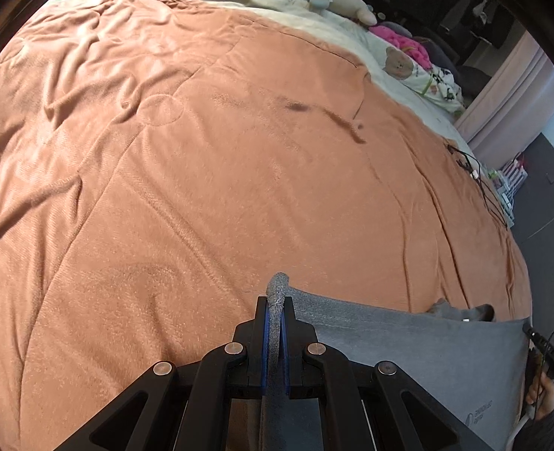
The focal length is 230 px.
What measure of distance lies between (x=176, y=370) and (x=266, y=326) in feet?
0.141

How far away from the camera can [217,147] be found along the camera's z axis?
0.199 meters

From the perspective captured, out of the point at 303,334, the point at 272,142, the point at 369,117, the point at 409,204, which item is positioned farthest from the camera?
the point at 369,117

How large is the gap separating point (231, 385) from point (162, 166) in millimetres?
171

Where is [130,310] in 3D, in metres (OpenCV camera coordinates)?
(-0.090, 0.050, 0.112)

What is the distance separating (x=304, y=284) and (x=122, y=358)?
0.449ft

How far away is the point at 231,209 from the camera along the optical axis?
0.175 metres

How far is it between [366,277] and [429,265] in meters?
0.115

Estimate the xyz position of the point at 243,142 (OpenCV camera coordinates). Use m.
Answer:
(-0.032, -0.081, 0.211)

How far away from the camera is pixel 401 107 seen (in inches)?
19.01

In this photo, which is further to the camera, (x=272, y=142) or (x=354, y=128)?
(x=354, y=128)

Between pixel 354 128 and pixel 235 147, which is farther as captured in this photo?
pixel 354 128

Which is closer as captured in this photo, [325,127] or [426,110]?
[325,127]

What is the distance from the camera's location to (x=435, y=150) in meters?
0.422

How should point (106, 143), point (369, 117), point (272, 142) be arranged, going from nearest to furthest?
point (106, 143), point (272, 142), point (369, 117)

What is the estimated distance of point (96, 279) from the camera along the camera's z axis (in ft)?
0.364

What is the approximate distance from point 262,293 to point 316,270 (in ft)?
0.161

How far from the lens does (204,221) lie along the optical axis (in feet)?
0.532

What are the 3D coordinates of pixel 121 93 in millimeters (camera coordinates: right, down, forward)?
(-173, -153, 183)

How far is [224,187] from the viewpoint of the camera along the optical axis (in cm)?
18.2

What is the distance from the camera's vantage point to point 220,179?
18.4 cm

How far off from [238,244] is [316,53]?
480mm

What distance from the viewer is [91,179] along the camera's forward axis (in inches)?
5.61
